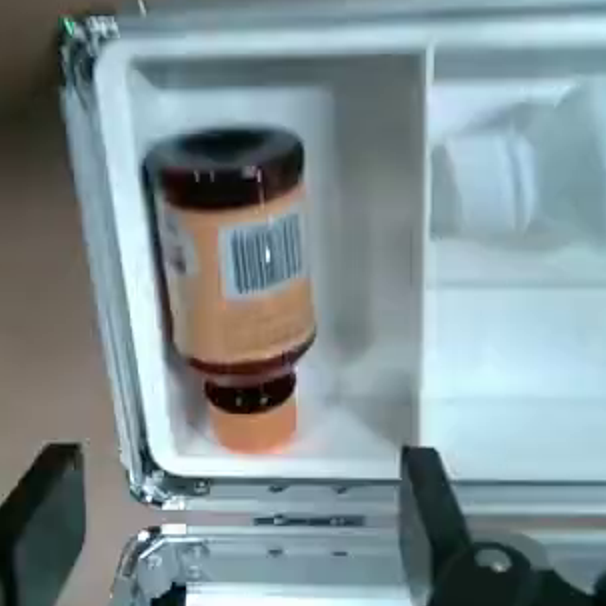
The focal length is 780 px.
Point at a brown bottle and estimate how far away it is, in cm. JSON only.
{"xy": [227, 185], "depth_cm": 20.8}
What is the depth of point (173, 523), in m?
0.260
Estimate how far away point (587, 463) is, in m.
0.248
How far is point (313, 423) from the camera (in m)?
0.265
